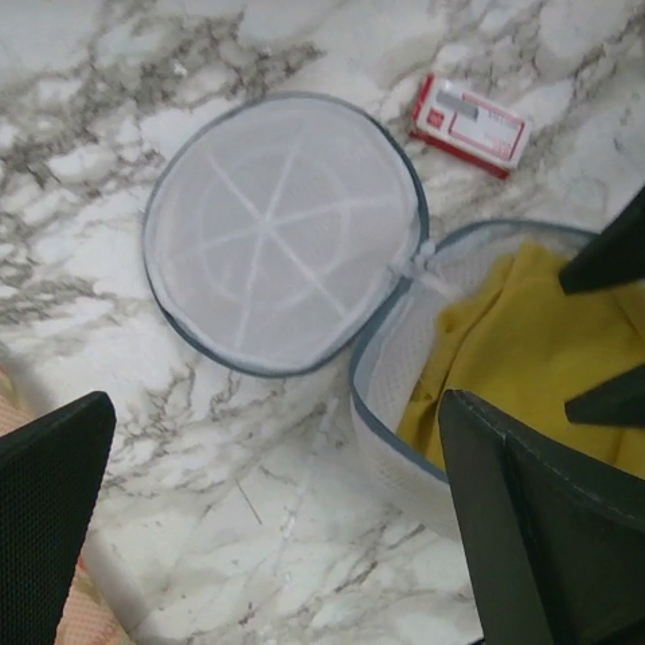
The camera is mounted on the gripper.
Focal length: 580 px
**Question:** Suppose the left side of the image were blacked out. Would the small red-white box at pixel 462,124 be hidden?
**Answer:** no

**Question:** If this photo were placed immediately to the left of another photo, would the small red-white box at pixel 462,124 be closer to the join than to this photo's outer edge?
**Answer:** yes

